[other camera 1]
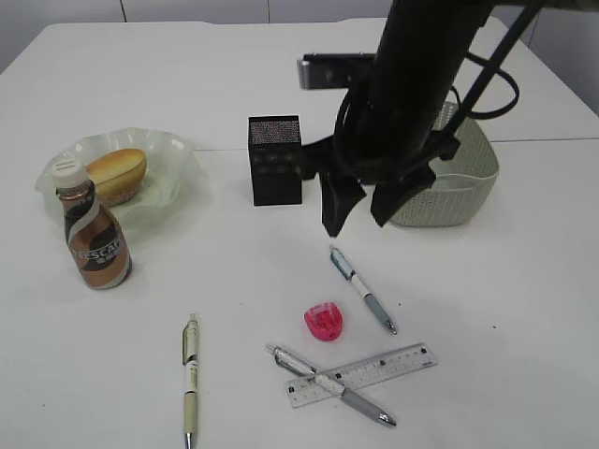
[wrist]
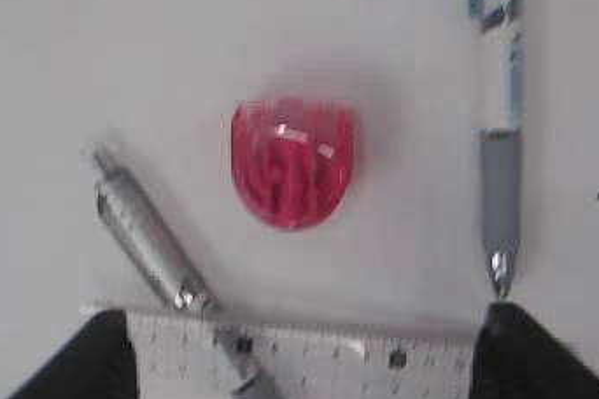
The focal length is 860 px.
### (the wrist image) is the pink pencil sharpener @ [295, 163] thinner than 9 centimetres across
Yes.

